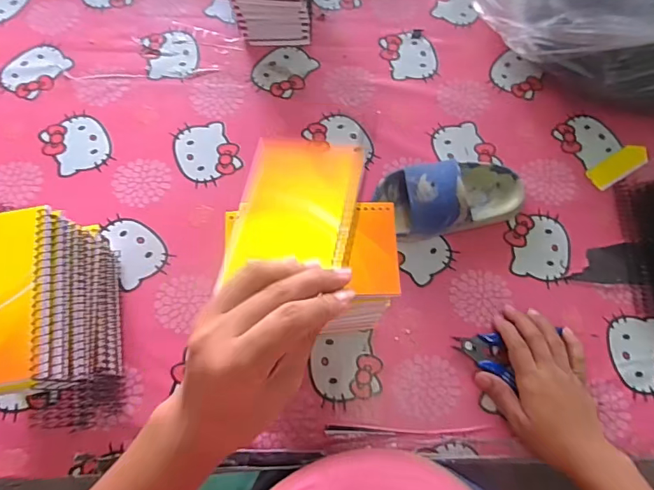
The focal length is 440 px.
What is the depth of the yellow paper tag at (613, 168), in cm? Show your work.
Edges: (592, 184), (645, 147)
True size across the view ≈ 8.0 cm
Size in pixels = sqrt((645 - 592)^2 + (184 - 147)^2) = 65 px
Distance = focal length * true size / size in pixels = 440 * 8.0 / 65 = 54.2 cm
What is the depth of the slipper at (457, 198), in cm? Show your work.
Edges: (374, 201), (520, 179)
True size across the view ≈ 16.5 cm
Size in pixels = sqrt((520 - 374)^2 + (201 - 179)^2) = 148 px
Distance = focal length * true size / size in pixels = 440 * 16.5 / 148 = 49.1 cm
